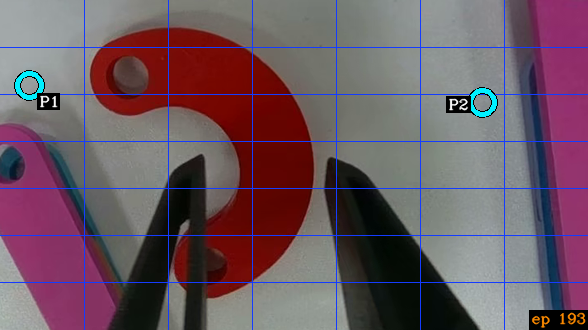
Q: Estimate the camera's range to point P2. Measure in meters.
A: 0.139
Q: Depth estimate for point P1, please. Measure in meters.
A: 0.128
